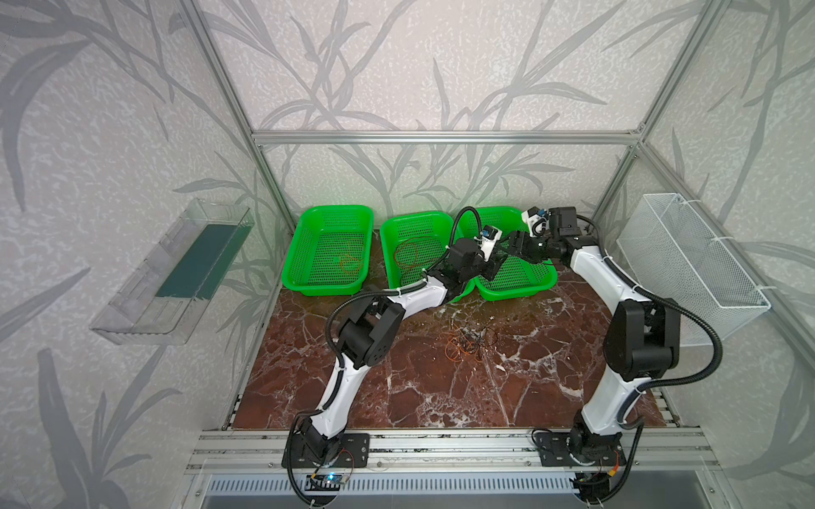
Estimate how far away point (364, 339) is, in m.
0.566
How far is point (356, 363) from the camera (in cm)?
57.1
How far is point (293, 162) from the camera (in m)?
1.054
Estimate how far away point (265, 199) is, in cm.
108.8
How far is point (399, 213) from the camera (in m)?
1.232
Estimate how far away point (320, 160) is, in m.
1.046
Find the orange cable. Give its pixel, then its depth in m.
(348, 261), 1.128 m
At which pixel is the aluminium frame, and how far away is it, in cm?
(640, 136), 95.5 cm
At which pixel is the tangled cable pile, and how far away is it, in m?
(463, 339), 0.930 m
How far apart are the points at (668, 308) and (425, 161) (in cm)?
79.2
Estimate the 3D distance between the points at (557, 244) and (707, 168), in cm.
44.6
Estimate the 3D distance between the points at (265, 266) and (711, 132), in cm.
133.8
